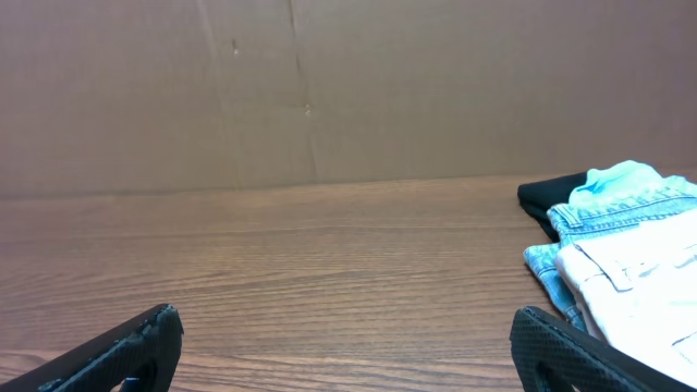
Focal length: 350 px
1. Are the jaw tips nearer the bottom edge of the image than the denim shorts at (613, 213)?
yes
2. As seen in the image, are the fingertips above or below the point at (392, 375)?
above
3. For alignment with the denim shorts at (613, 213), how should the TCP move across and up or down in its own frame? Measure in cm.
right 27.8, down 9.9
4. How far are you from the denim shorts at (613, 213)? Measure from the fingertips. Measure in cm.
38.9
